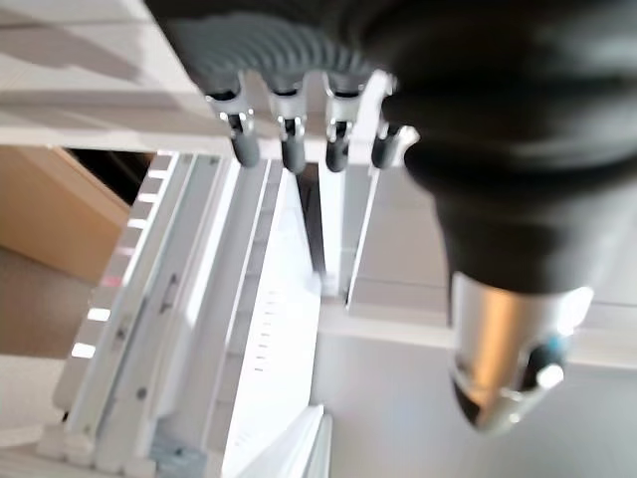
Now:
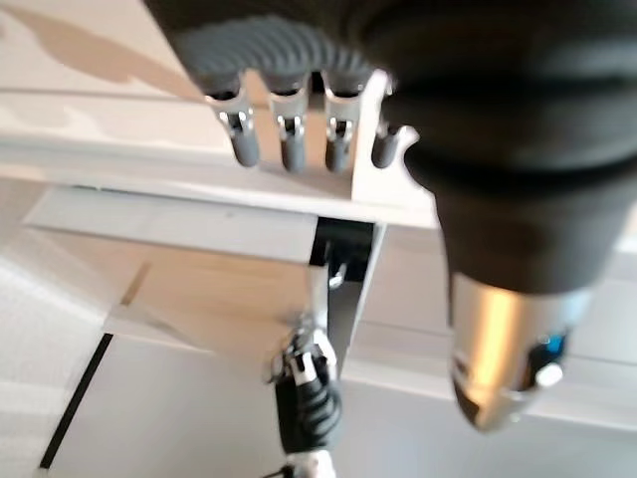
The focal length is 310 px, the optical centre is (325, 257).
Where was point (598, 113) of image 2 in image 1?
on the gripper
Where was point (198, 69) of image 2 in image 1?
on the gripper
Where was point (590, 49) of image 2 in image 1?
on the gripper
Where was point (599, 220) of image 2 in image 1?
on the gripper
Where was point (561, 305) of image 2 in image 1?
on the gripper
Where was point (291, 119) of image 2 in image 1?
on the gripper
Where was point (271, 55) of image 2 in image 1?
on the gripper
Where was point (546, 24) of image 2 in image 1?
on the gripper
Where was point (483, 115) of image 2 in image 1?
on the gripper
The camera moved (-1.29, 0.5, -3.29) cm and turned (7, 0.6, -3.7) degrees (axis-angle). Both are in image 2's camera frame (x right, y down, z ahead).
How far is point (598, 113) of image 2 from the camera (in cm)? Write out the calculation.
In image 1: it moves with the camera, so can't triangulate
Estimated depth ≈ 4.5 cm
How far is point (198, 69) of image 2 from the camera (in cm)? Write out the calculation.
In image 1: it moves with the camera, so can't triangulate
Estimated depth ≈ 8.9 cm
